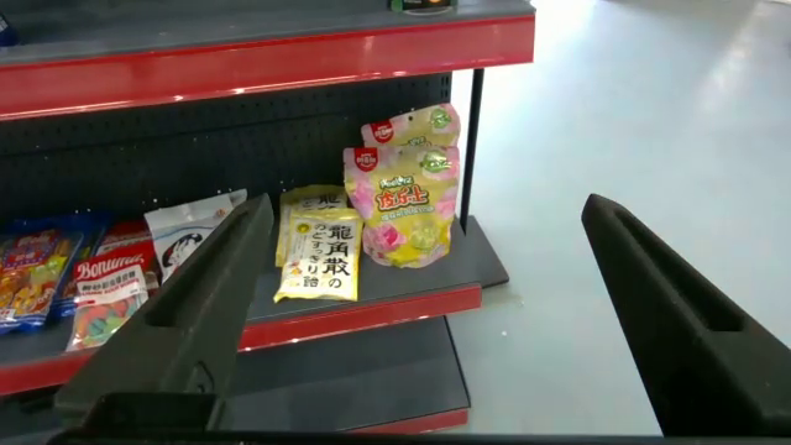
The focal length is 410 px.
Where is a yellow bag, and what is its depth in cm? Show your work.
Pixel: (325, 230)
Edges: (287, 253), (358, 259)
Size in pixels = sqrt((358 - 287)^2 + (259 - 253)^2) = 71 px
Actual size: about 12.0 cm
Depth = focal length * actual size / size in pixels = 410 * 12.0 / 71 = 69.3 cm
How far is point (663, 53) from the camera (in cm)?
222.8
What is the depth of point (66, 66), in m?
0.311
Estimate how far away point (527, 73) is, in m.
2.100
